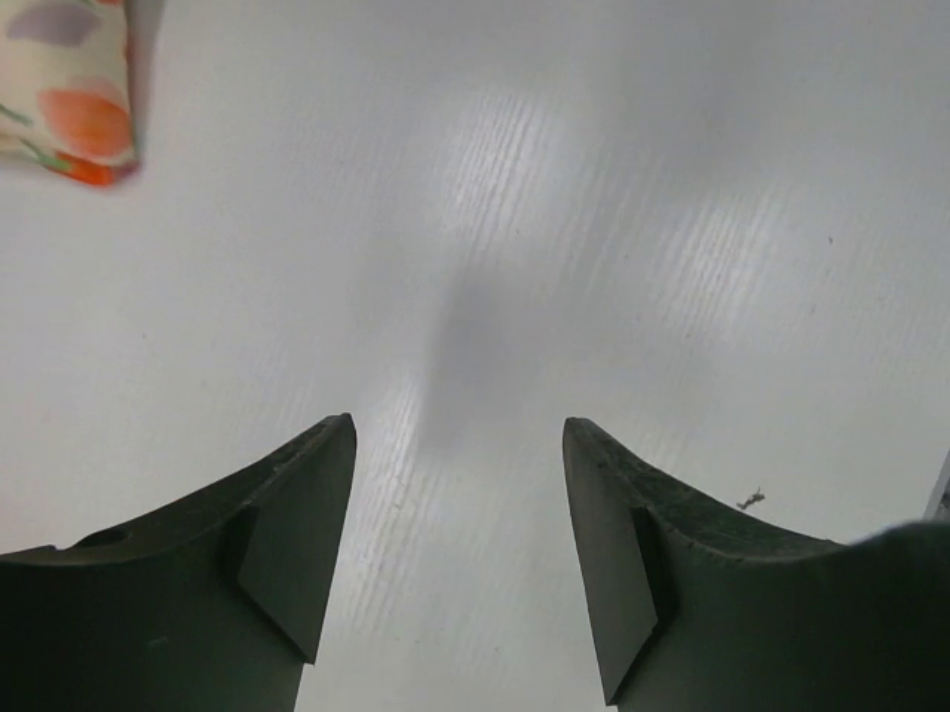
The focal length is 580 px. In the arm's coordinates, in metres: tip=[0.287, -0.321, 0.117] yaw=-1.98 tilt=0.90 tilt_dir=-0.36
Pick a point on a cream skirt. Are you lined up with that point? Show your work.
Cream skirt: at (67, 89)
Going straight down, the gripper lands at: (481, 404)
Error right in the image ≈ -0.174 m
Error up in the image ≈ 0.136 m
Image right, in the arm's axes = (cos(yaw), sin(yaw)) = (cos(-1.98), sin(-1.98)) = (-0.398, -0.917)
Image up, in the arm's axes = (-sin(yaw), cos(yaw)) = (0.917, -0.398)
Move = error right × image right + error up × image up = -0.174 × (-0.398, -0.917) + 0.136 × (0.917, -0.398) = (0.194, 0.105) m
New position = tip + move = (0.287, -0.321) + (0.194, 0.105) = (0.481, -0.216) m
Length of the move = √(0.194² + 0.105²) = 0.221 m
Lined up (within 0.02 m)? 0.221 ≥ 0.02, so no
